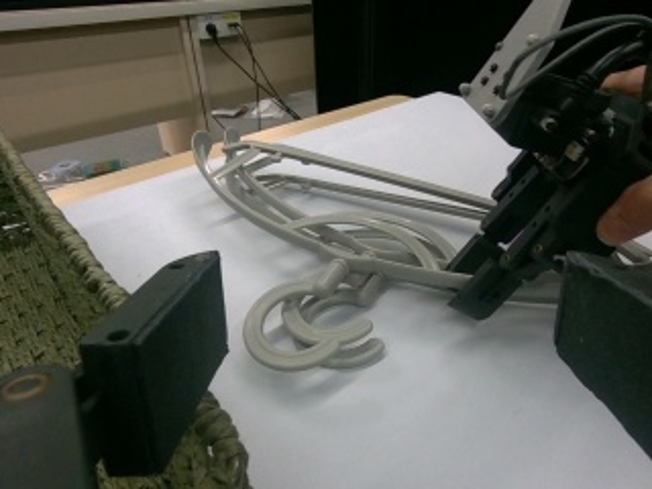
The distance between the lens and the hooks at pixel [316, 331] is 10 inches.
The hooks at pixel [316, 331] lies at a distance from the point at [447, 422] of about 3 inches.
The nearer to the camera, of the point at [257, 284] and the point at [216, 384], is the point at [216, 384].
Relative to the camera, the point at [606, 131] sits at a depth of 8 inches.
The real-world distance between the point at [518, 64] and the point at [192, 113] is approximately 65 inches.
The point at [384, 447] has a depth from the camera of 8 inches.
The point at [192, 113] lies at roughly 67 inches from the camera.
